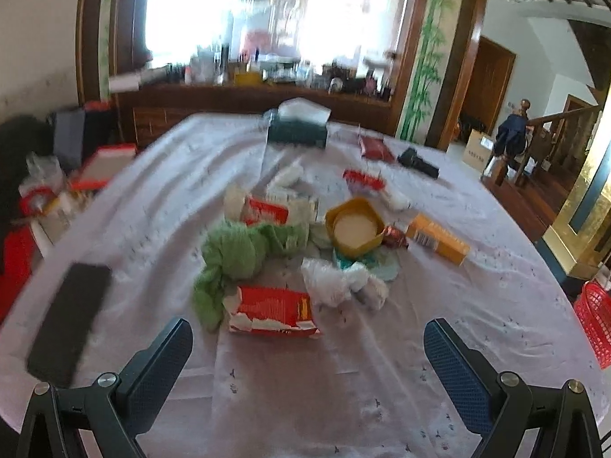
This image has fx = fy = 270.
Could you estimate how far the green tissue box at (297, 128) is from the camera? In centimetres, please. Roughly 61.1 centimetres.
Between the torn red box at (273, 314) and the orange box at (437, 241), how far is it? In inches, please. It's about 10.6 inches.
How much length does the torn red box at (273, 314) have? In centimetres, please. It measures roughly 8.9 centimetres.
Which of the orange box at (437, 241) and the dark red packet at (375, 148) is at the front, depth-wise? Closer: the orange box
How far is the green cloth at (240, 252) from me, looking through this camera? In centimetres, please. 27.3 centimetres or so.
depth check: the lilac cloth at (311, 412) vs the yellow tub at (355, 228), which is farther The yellow tub, it's more distant.
